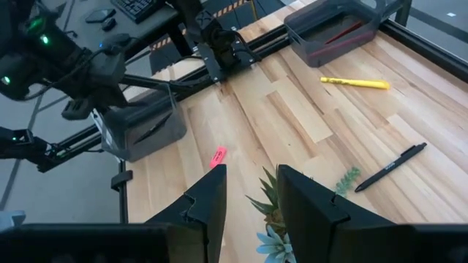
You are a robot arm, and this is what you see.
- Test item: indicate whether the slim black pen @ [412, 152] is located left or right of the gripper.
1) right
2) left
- 1
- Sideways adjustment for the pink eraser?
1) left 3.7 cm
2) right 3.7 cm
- 1
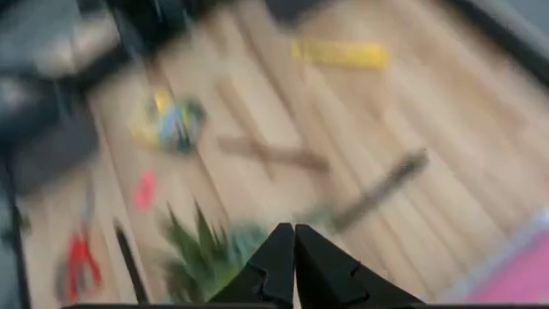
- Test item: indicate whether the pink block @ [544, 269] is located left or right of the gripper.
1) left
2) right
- 2
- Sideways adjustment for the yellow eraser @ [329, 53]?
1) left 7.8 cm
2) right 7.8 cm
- 2
